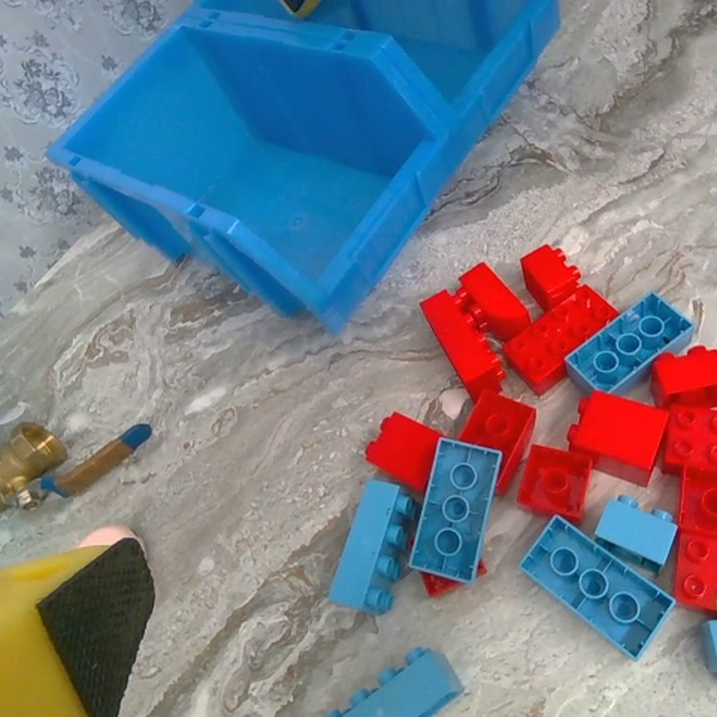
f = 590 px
(1) If I exchange the positions of the small blue brick @ <613, 362> and the big blue brick @ <457, 507>, which way does the big blue brick @ <457, 507> travel in this photo, right or left?
Solution: Right
(2) Which way, left or right, should the view swing so the shot moves off the small blue brick @ <613, 362> and onto the big blue brick @ <457, 507>?
Solution: Left
